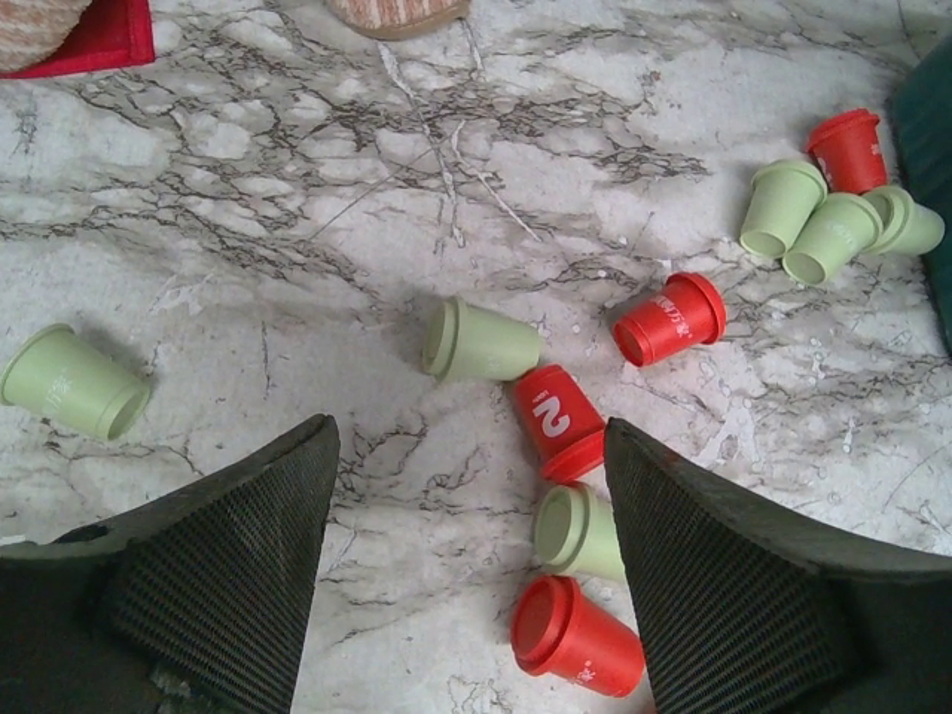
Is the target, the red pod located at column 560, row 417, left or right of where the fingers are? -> right
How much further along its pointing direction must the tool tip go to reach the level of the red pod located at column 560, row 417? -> about 4.6 cm
